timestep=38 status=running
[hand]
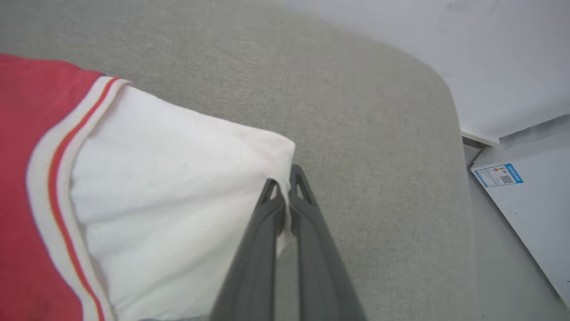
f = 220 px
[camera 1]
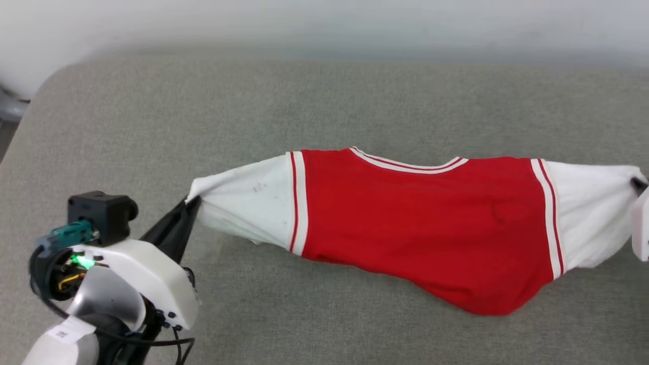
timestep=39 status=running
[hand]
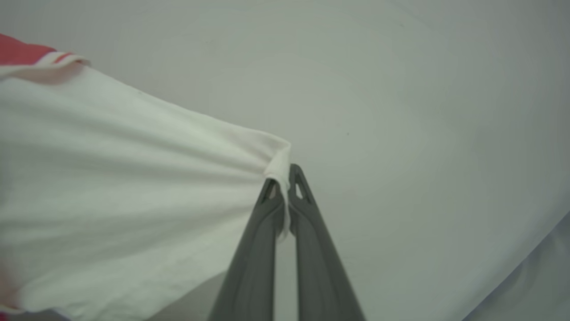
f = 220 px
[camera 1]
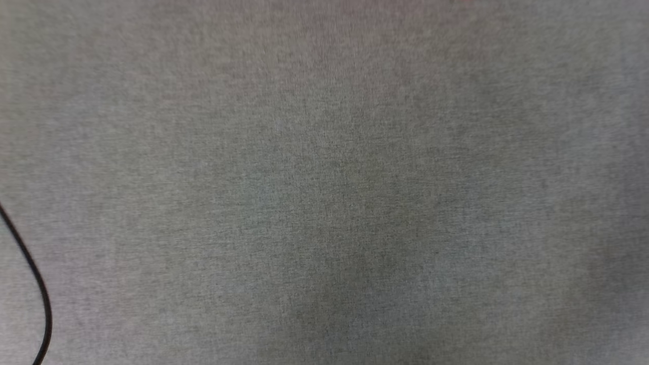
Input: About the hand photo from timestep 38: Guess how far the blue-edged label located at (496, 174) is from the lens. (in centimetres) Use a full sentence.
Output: From where the picture was taken, the blue-edged label located at (496, 174) is about 67.9 cm away.
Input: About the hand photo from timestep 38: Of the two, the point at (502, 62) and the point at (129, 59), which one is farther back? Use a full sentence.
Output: From the camera's viewpoint, the farther of the point at (502, 62) and the point at (129, 59) is the point at (502, 62).
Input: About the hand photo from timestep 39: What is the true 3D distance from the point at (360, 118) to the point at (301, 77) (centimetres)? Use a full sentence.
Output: The segment joining the point at (360, 118) and the point at (301, 77) has a length of 10.5 cm.
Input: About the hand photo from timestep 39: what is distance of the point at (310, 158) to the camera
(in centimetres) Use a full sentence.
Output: The camera sees the point at (310, 158) at a depth of 31.3 cm.
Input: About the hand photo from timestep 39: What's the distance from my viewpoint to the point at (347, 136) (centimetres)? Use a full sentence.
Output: The range from the camera to the point at (347, 136) is 31.2 cm.
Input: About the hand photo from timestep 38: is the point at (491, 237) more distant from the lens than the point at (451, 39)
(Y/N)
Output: Y
